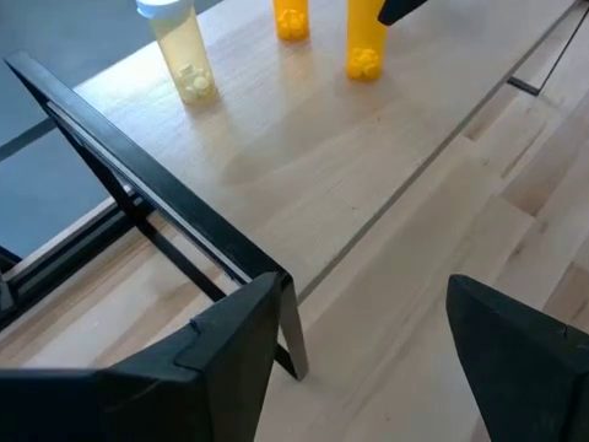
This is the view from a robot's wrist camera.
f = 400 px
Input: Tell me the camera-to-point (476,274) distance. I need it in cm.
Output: Maybe 32.2 cm.
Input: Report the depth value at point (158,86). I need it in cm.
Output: It's roughly 25.0 cm from the lens.
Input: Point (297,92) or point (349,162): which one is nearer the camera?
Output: That would be point (349,162).
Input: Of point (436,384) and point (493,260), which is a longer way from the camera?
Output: Point (493,260) is the more distant one.
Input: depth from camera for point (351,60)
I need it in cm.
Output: Around 23.6 cm.
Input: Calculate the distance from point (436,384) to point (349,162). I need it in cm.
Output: 18.3 cm or so.
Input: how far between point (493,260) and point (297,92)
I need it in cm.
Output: Straight line: 22.1 cm.
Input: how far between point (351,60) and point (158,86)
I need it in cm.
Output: Roughly 11.7 cm.
